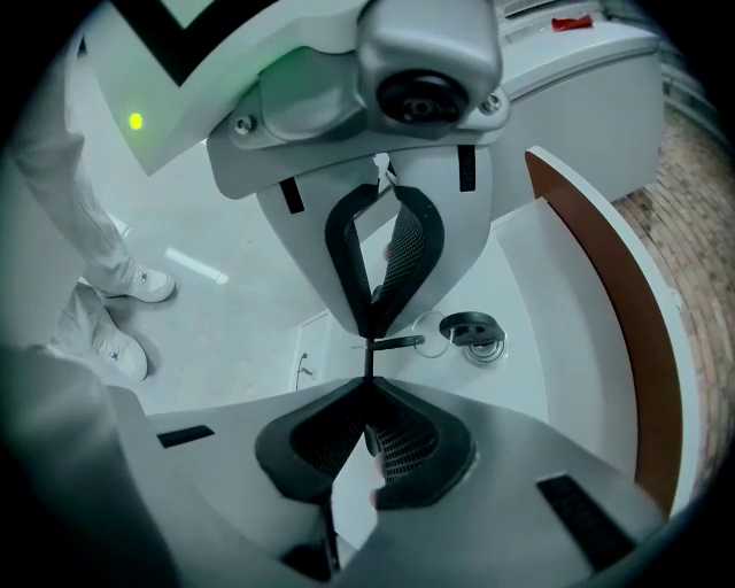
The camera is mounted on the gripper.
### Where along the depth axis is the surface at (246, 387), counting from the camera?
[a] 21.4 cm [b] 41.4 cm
b

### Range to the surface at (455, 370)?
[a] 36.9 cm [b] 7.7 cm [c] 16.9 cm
c

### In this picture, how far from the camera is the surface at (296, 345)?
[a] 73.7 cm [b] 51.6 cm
b

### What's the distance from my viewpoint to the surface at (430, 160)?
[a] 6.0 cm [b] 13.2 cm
a

